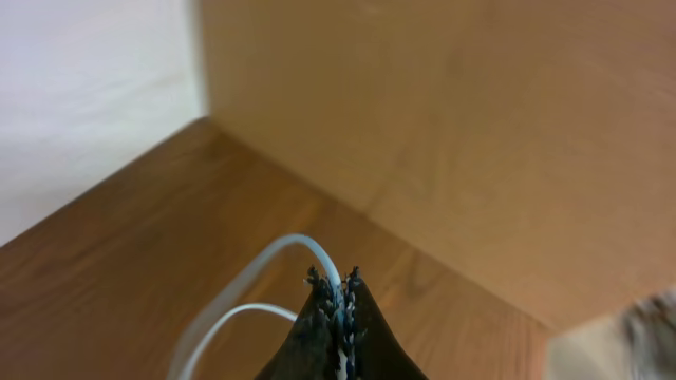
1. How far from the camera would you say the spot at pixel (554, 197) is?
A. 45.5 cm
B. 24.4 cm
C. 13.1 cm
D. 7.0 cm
A. 45.5 cm
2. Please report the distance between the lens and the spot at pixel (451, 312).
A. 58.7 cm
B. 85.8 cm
A. 58.7 cm
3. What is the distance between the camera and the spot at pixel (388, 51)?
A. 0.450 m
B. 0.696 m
A. 0.450 m
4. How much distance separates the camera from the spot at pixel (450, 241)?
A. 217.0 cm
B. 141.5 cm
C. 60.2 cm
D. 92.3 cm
C. 60.2 cm
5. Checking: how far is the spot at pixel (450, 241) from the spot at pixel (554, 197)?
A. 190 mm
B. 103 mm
A. 190 mm
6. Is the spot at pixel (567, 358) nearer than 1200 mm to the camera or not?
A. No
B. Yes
B. Yes
